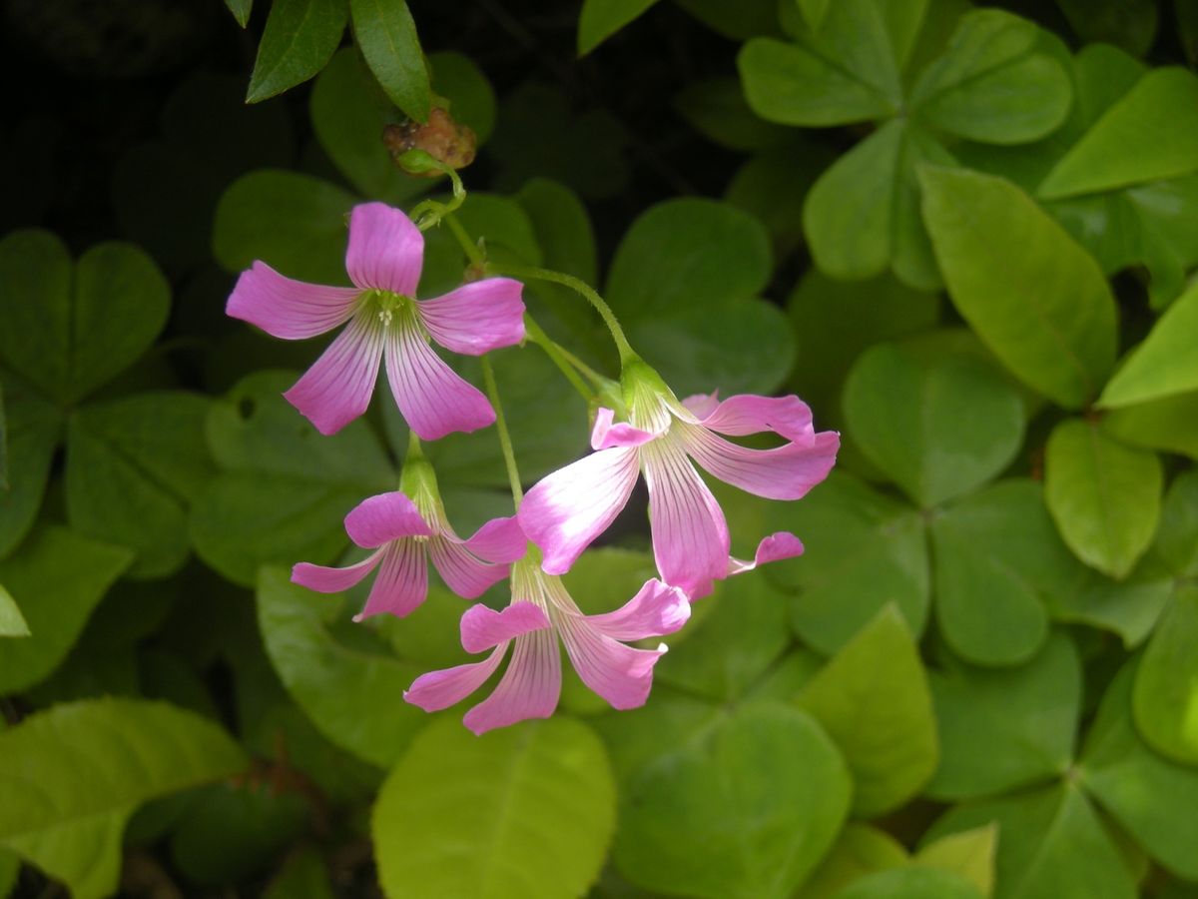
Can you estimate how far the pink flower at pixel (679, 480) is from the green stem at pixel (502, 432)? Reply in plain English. Looks like 12 mm.
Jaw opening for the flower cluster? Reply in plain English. roughly 36 mm
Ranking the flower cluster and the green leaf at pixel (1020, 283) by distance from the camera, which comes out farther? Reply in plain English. My answer is the green leaf.
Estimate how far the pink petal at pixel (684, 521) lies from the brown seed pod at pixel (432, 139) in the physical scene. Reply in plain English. Best guess: 32 mm.
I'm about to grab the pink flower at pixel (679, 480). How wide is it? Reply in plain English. About 21 mm across.
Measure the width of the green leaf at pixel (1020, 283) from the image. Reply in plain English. Just about 11 mm.
